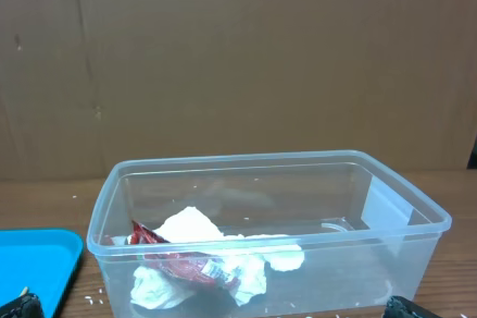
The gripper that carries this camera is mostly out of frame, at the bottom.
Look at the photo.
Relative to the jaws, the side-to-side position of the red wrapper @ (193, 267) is 0.6 inches left.
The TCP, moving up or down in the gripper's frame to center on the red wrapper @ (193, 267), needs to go 4.5 inches down.
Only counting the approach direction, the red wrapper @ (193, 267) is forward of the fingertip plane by 6.6 inches.
